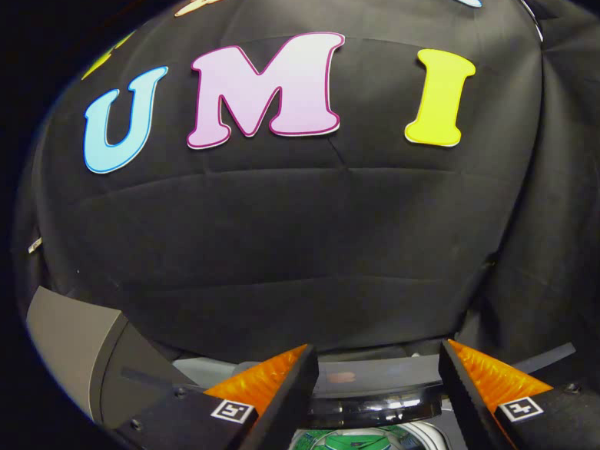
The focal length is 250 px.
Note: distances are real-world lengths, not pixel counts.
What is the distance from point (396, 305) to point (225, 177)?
2.163 feet

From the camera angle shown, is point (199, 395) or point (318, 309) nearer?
point (199, 395)

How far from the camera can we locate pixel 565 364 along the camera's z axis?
27.2 centimetres

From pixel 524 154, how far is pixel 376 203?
18.27 inches

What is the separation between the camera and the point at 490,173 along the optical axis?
1.679ft

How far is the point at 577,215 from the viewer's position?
319mm

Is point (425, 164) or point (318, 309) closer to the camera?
point (425, 164)

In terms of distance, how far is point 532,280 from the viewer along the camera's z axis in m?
0.464

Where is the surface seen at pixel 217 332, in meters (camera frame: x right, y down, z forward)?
(-0.330, 0.418, 0.803)

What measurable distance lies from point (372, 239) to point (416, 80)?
47.3 cm

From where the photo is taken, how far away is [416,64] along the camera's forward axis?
0.422 meters

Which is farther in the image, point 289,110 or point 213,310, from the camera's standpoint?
point 213,310

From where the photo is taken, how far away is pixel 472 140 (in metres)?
0.483

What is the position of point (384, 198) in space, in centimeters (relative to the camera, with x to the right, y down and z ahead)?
(19.9, -7.6, 57.8)

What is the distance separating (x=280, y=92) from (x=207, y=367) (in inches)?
52.36

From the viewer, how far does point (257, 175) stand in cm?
57.4

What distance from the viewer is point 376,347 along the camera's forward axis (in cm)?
88.3

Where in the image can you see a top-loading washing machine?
(375, 376)
